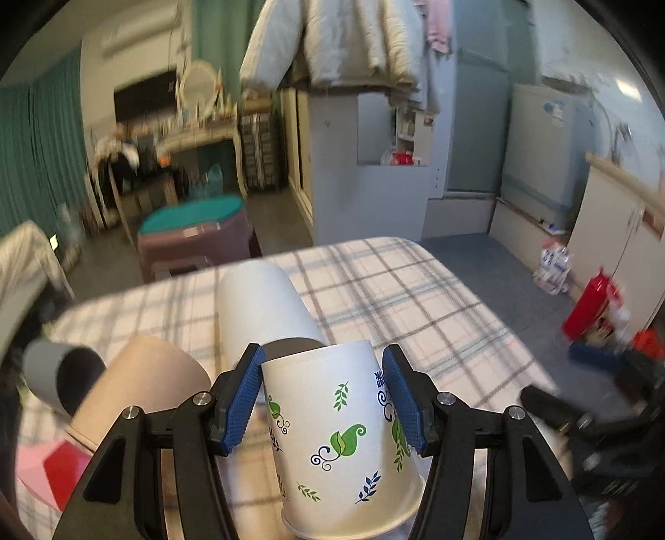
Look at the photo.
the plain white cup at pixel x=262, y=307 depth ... 16.5 cm
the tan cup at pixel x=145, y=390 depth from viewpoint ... 10.9 cm
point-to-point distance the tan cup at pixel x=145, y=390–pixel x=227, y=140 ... 240.2 cm
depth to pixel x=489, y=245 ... 138.3 cm
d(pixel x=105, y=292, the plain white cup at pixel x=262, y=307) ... 158.2 cm
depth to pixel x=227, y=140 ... 193.2 cm
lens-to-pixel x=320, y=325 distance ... 24.2 cm
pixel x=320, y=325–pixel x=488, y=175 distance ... 162.0 cm
